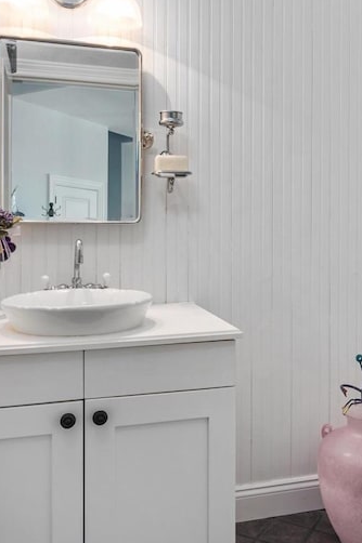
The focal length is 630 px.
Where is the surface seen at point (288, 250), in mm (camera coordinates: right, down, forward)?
(416, -82, 2392)

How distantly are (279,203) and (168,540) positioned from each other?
1.22 metres

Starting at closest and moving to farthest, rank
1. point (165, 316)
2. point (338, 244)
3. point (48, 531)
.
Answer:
1. point (48, 531)
2. point (165, 316)
3. point (338, 244)

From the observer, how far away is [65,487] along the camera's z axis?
168cm

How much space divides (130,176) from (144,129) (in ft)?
0.59

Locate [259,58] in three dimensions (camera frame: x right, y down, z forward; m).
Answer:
(0.30, -0.80, 2.31)

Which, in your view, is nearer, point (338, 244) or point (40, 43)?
point (40, 43)

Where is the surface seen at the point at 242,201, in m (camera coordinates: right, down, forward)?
(0.23, -0.26, 2.33)

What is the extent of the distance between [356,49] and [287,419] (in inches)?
58.3

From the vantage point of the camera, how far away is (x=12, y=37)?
204 centimetres

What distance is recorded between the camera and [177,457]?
176cm

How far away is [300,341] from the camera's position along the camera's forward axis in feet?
8.00

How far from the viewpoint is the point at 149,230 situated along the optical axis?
2.24 metres

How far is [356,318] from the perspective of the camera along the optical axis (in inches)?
98.1

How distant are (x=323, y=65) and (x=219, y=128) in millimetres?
505

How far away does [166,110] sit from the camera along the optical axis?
2199mm

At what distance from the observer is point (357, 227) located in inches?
97.0

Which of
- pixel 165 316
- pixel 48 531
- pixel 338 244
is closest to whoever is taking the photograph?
pixel 48 531

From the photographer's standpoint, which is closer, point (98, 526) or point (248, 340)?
point (98, 526)

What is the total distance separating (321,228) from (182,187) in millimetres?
583

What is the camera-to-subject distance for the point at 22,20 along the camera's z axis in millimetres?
2067

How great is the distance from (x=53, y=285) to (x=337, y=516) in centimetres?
124

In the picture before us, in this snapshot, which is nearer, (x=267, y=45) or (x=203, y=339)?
(x=203, y=339)
